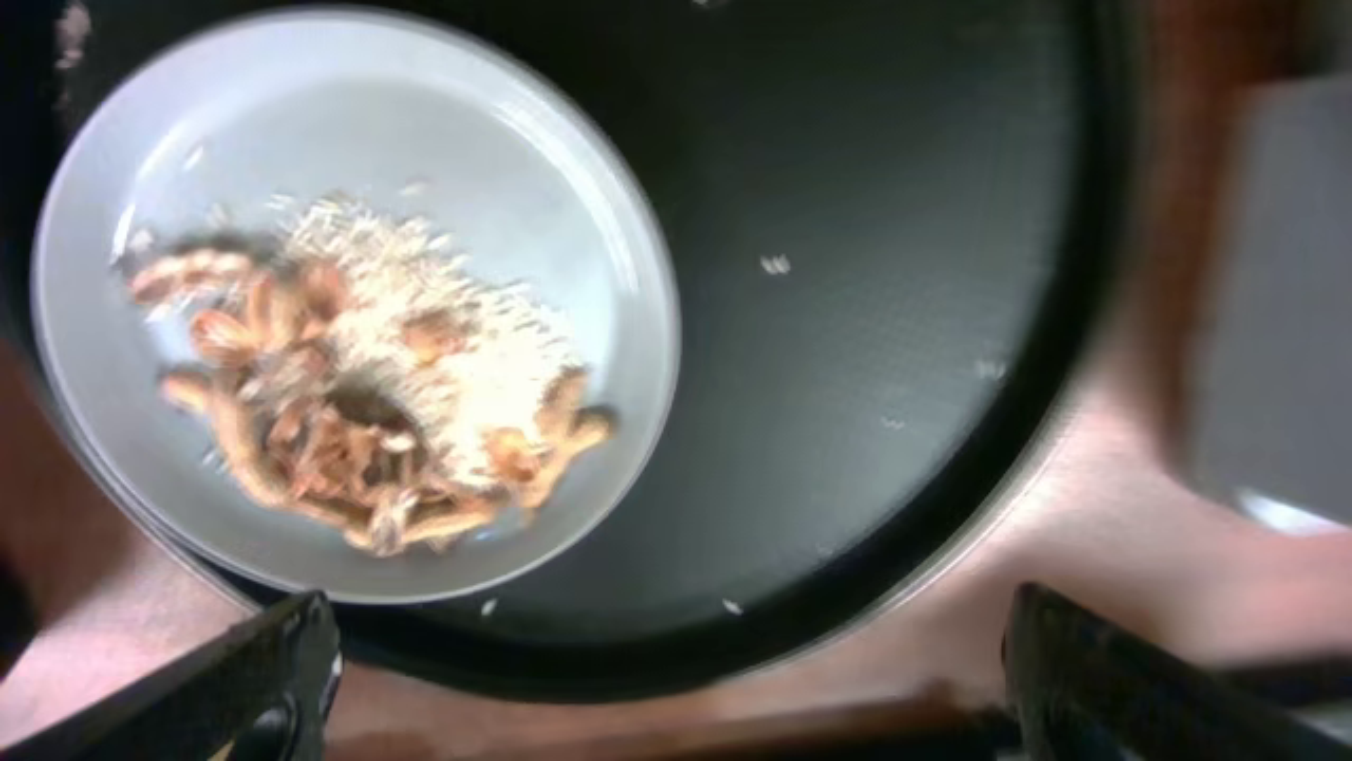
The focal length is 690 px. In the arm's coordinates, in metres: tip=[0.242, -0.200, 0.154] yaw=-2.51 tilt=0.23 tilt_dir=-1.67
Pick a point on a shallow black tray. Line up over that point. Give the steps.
Shallow black tray: pixel (875, 140)
Going straight down, the gripper lands at: (606, 355)
Gap right in the picture: about 0.094 m
Gap up in the picture: about 0.074 m
Picture right, in the arm's axes = (cos(yaw), sin(yaw)) = (cos(-2.51), sin(-2.51)) = (-0.807, -0.590)
Picture up, in the arm's axes = (-sin(yaw), cos(yaw)) = (0.590, -0.807)
Move = gap right * picture right + gap up * picture up = 0.094 * (-0.807, -0.590) + 0.074 * (0.590, -0.807) = (-0.032, -0.115) m
New position = tip + move = (0.242, -0.200) + (-0.032, -0.115) = (0.210, -0.315) m
Distance to move = sqrt((-0.032)^2 + (-0.115)^2) = 0.119 m
Lined up before the move (within 0.02 m)? 0.119 >= 0.02, so no
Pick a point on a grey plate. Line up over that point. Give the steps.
Grey plate: pixel (307, 104)
Going straight down, the gripper lands at: (606, 355)
Gap right in the picture: about -0.089 m
Gap up in the picture: about 0.081 m
Picture right, in the arm's axes = (cos(yaw), sin(yaw)) = (cos(-2.51), sin(-2.51)) = (-0.807, -0.590)
Picture up, in the arm's axes = (-sin(yaw), cos(yaw)) = (0.590, -0.807)
Move = gap right * picture right + gap up * picture up = -0.089 * (-0.807, -0.590) + 0.081 * (0.590, -0.807) = (0.120, -0.013) m
New position = tip + move = (0.242, -0.200) + (0.120, -0.013) = (0.362, -0.213) m
Distance to move = sqrt(0.120^2 + (-0.013)^2) = 0.121 m
Lined up before the move (within 0.02 m)? 0.121 >= 0.02, so no
